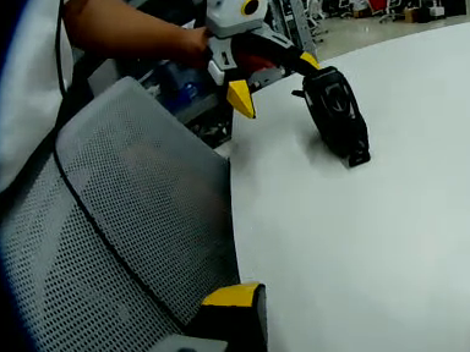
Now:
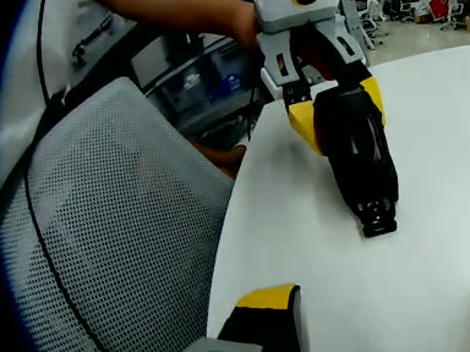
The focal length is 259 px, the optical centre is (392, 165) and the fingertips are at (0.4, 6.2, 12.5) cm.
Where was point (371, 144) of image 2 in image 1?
[348, 104]
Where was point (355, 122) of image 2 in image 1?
[337, 94]
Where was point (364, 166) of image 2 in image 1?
[344, 121]
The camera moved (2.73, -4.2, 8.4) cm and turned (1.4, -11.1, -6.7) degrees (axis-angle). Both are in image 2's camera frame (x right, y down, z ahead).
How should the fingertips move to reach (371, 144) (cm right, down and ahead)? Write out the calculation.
Match in image 1: (348, 104)
Lens distortion: small
With the camera's turn undone = (348, 104) rotated by (-1.4, 11.1, 6.7) degrees = (405, 110)
Parallax in x = 405 - 371 = 34 px
Pixels from centre = 405 - 392 = 13 px
Depth = (focal length * move right - pixels from centre * move ahead) / parallax = (259 * 2.73 - 13 * 8.4) / 34 = (707.07 - 109.2) / 34 = 597.87 / 34 = 17.6 cm
Right of the camera = (x - centre x) * depth / focal length = (371 - 392) * 17.6 / 259 = -1.4 cm
Down from the camera = (y - centre y) * depth / focal length = (144 - 165) * 17.6 / 259 = -1.4 cm
From the fingertips = (right, down, depth) - fingertips = (-1.4, -1.4, 17.6) - (0.4, 6.2, 12.5) = (-1.8, -7.6, 5.1) cm
Between the fingers? no
